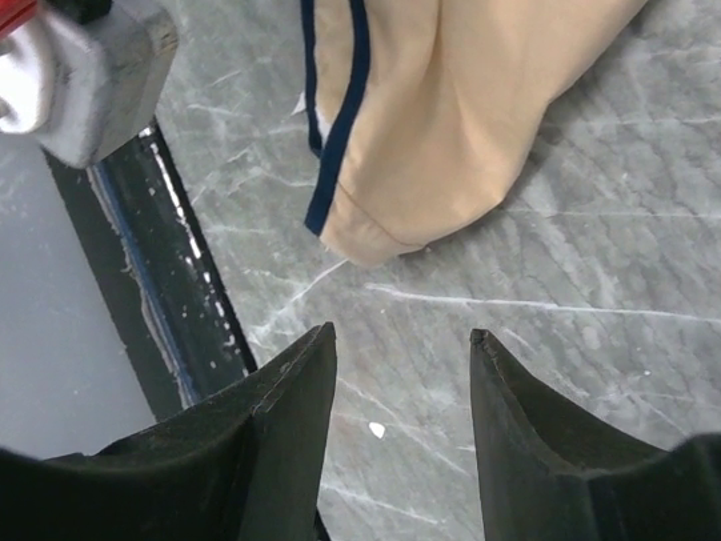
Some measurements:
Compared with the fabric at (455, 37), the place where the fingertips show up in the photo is lower.
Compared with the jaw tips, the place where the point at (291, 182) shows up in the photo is higher.
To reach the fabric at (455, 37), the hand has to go right.
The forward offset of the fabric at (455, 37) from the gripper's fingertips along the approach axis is 13 cm.
